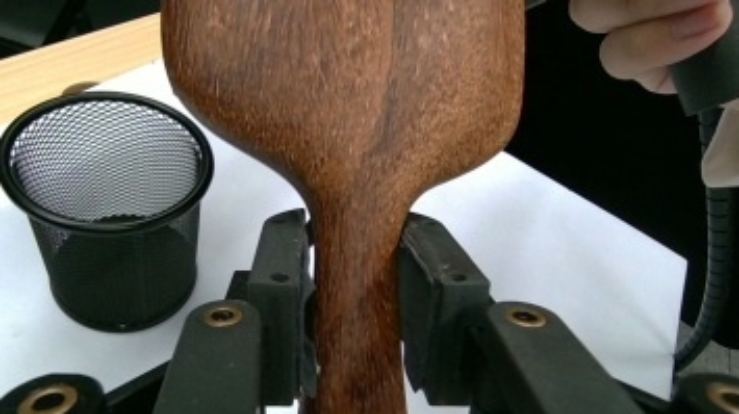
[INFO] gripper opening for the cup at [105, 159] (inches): 3
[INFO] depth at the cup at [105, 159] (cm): 25
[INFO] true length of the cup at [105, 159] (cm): 12
